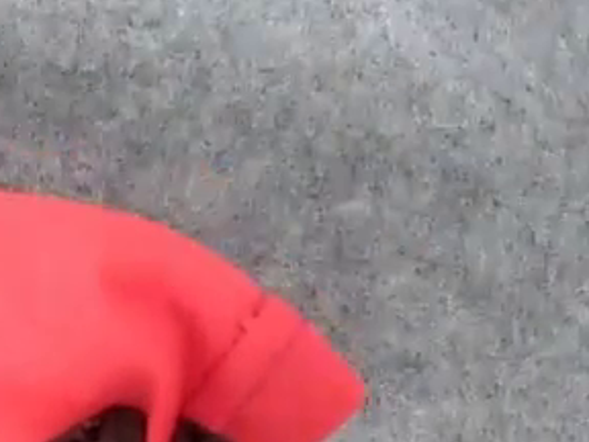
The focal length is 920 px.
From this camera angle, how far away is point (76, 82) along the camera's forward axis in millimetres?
231

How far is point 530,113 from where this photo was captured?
256 millimetres

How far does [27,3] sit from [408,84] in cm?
10.0

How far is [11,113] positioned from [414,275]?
111 mm

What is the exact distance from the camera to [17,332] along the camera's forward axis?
0.15m

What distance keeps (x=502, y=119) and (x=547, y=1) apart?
0.116ft

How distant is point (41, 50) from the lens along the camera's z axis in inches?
9.08

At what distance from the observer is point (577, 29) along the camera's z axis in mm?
262

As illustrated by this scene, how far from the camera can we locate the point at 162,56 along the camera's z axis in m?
0.24

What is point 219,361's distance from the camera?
0.15 meters

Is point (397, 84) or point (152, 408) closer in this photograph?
point (152, 408)

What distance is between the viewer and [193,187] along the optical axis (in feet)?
0.77

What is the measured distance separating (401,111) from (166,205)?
67mm

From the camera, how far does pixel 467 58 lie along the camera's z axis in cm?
25.4

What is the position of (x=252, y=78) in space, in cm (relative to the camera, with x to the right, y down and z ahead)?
(-1.1, -3.7, 24.1)

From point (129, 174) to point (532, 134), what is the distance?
4.27 inches

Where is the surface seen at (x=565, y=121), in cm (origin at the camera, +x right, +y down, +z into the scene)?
(7.3, -2.6, 25.8)

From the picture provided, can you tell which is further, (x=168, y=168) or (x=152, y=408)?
(x=168, y=168)

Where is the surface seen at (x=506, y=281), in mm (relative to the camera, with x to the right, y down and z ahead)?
(56, 16, 250)

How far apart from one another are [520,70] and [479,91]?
0.01m
